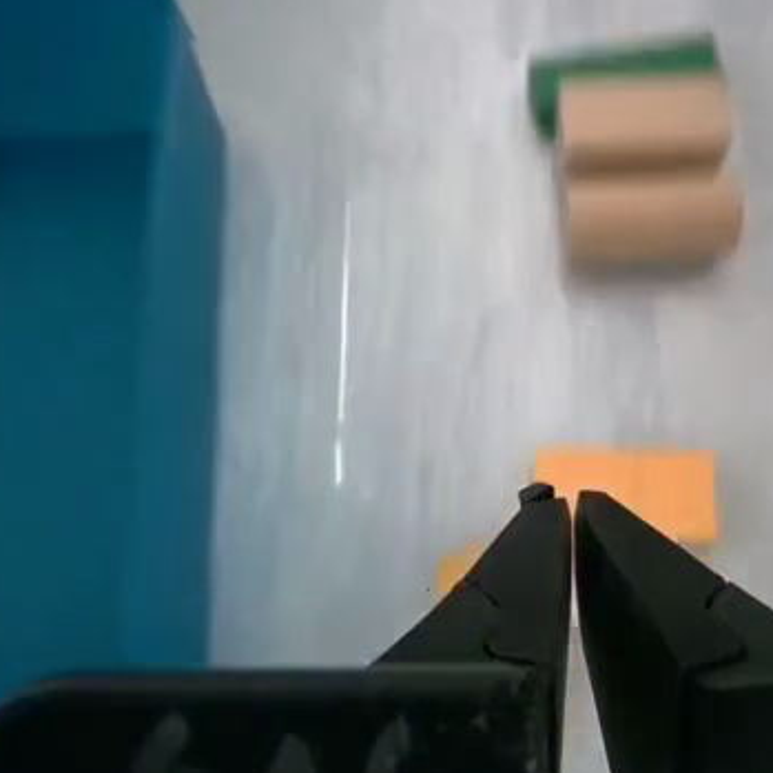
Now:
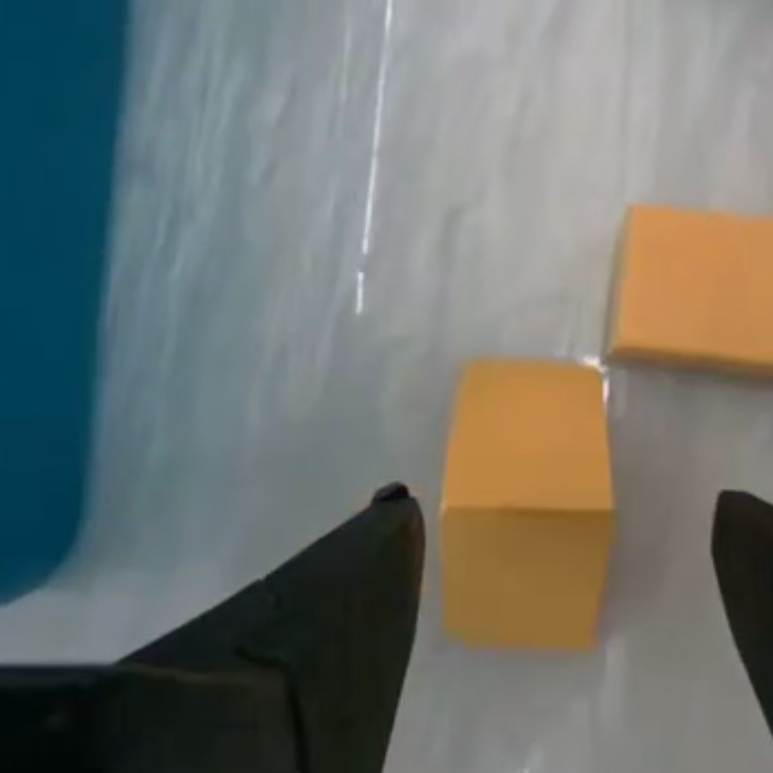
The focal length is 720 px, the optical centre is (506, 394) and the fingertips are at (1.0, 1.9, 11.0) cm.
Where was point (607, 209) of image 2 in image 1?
[522, 449]
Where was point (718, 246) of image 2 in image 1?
[589, 470]
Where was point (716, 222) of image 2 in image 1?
[588, 451]
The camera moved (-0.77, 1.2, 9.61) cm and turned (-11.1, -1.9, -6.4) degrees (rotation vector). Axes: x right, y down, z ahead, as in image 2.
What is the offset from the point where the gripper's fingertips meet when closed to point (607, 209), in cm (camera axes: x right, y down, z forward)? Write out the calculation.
In image 1: (522, 449)
Lens distortion: small
Corrected for the turn = (522, 449) rotated by (11.1, 1.9, 6.4) degrees = (548, 312)
Shift in y = 312 - 209 = 103 px
Pixels from centre = 312 - 394 = -82 px
Depth = (focal length × move down - pixels from centre × move ahead) / shift = (720 × 1.2 - (-82) × 9.61) / 103 = (864 - (-788.02)) / 103 = 1652.02 / 103 = 16.0 cm
Right of the camera = (x - centre x) × depth / focal length = (607 - 506) × 16.0 / 720 = 2.2 cm
Down from the camera = (y - centre y) × depth / focal length = (209 - 394) × 16.0 / 720 = -4.1 cm
Offset = (right, down, depth) - fingertips = (2.2, -4.1, 16.0) - (1.0, 1.9, 11.0) = (1.2, -6.0, 5.0) cm
Between the fingers? no
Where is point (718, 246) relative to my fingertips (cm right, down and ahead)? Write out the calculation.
In image 1: (589, 470)
Lens distortion: small
Corrected for the turn = (589, 470) rotated by (11.1, 1.9, 6.4) degrees = (612, 341)
Shift in x = 612 - 718 = -106 px
Pixels from centre = 612 - 506 = 106 px
Depth = (focal length × move right - pixels from centre × move ahead) / shift = (720 × (-0.77) - 106 × 9.61) / (-106) = (-554.4 - 1018.66) / (-106) = -1573.06 / (-106) = 14.8 cm
Right of the camera = (x - centre x) × depth / focal length = (718 - 506) × 14.8 / 720 = 4.4 cm
Down from the camera = (y - centre y) × depth / focal length = (246 - 394) × 14.8 / 720 = -3.0 cm
Offset = (right, down, depth) - fingertips = (4.4, -3.0, 14.8) - (1.0, 1.9, 11.0) = (3.4, -4.9, 3.8) cm
Between the fingers? no
